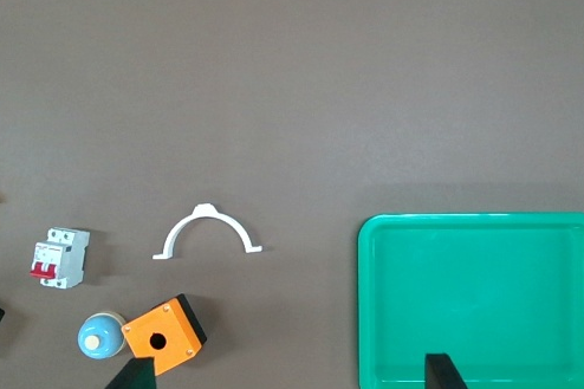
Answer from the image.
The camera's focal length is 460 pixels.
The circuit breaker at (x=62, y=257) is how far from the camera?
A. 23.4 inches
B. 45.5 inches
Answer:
A.
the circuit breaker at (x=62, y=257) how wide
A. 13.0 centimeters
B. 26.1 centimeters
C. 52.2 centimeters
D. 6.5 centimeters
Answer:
D.
